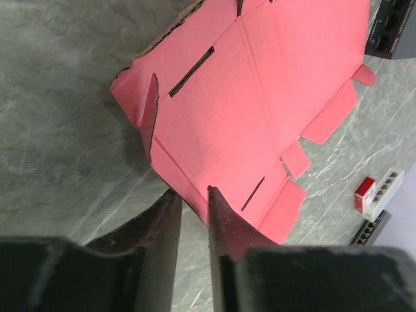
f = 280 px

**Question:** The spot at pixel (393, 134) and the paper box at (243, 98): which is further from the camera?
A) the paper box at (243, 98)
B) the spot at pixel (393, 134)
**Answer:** B)

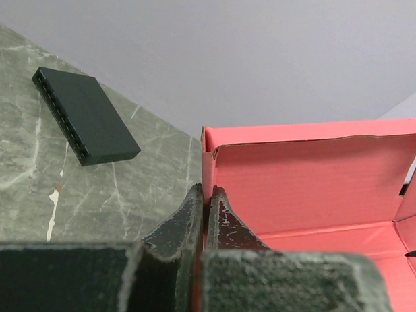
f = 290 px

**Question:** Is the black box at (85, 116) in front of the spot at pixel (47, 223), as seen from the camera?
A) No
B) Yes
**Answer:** A)

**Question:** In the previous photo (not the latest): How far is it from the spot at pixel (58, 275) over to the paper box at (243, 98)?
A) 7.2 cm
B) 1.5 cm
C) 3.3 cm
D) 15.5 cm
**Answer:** D)

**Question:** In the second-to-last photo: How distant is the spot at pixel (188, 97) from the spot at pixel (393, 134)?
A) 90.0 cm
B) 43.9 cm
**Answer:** B)

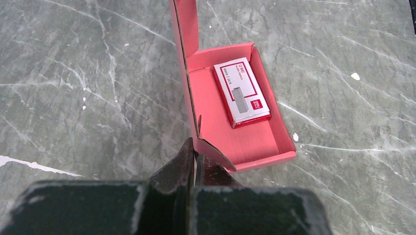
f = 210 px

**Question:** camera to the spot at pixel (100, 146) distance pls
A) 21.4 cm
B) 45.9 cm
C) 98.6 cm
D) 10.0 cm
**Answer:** A)

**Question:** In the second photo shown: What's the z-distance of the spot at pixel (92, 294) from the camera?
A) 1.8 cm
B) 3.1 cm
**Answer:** B)

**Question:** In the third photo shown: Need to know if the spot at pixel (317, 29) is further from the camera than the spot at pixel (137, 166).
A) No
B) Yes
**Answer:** B)

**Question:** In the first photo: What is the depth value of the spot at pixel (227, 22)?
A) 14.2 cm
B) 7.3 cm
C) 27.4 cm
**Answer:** A)

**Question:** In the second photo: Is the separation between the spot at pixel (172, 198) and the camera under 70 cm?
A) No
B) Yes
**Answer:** B)

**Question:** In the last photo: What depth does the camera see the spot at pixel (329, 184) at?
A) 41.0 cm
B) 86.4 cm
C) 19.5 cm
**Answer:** C)

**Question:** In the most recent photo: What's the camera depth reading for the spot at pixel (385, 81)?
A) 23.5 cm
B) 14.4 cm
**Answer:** A)

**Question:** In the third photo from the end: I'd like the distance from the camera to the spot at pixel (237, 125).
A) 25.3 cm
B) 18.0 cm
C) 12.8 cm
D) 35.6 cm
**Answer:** B)

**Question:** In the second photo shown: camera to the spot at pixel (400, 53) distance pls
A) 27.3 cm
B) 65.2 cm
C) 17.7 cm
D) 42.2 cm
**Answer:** B)

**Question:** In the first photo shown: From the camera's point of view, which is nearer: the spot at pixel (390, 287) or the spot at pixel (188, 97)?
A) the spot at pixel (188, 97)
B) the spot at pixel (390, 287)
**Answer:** B)

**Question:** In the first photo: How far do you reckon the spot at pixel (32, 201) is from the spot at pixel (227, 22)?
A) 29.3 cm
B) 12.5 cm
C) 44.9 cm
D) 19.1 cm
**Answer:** B)

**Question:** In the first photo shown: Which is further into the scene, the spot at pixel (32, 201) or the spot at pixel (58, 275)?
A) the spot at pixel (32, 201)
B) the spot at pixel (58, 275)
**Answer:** A)

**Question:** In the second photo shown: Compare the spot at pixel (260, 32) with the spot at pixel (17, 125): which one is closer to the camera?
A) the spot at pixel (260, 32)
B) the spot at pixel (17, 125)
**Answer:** B)

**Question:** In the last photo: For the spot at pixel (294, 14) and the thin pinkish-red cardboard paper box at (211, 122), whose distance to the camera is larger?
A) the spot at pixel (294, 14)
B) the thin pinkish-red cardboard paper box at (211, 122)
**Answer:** A)

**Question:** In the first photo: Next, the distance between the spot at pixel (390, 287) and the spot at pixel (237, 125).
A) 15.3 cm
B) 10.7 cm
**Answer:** A)

